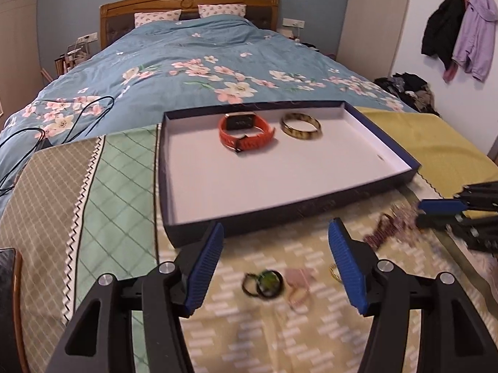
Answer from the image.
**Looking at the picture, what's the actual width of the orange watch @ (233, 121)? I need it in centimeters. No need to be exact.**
7 cm

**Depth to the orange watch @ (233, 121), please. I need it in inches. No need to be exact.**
12 in

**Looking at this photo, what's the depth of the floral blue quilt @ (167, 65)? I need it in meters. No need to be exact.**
0.64 m

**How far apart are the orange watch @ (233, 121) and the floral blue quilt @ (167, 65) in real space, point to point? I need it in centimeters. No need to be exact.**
55 cm

